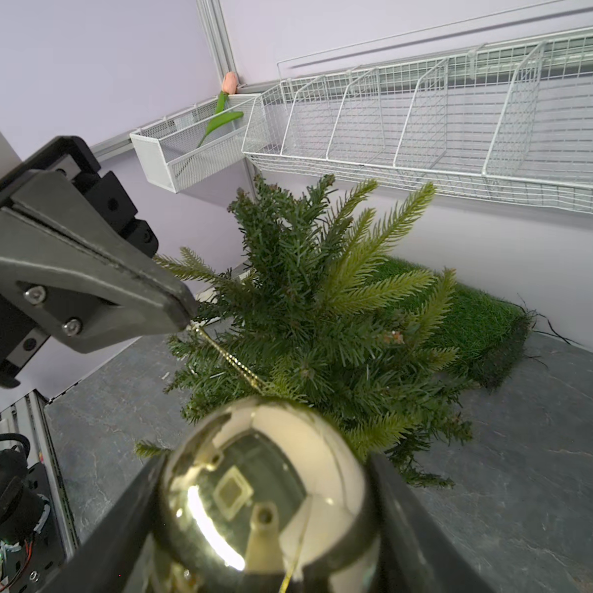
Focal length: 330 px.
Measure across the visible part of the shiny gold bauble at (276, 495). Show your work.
Real size ≈ 4.8 cm
Opposite edges: (158, 495), (371, 495)
Apparent size = 371 - 158 = 213 px
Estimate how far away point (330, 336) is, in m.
0.25
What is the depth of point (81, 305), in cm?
12.1
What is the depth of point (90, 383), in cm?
73.2
